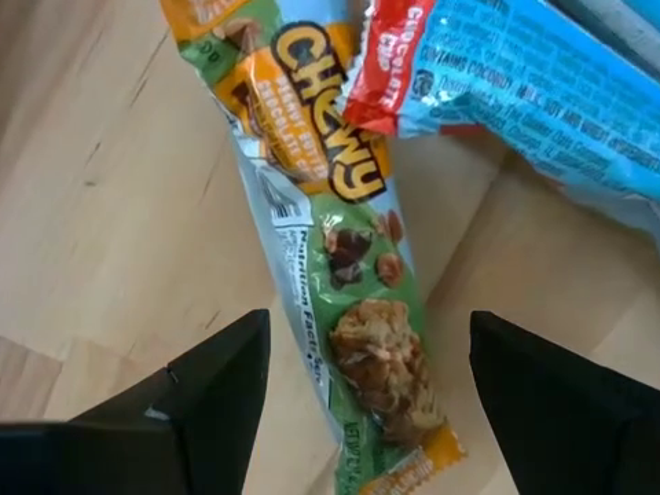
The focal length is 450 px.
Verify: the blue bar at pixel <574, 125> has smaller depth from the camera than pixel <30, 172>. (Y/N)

Y

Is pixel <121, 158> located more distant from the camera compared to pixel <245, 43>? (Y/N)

Y

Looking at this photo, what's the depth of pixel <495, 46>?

about 0.074 metres

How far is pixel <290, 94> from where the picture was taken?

about 0.079 metres

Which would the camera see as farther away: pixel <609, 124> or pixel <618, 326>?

pixel <618, 326>

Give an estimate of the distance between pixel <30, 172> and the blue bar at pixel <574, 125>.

about 0.117 metres

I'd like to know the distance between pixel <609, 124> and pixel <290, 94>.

about 0.056 metres

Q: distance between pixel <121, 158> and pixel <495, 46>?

about 0.084 metres

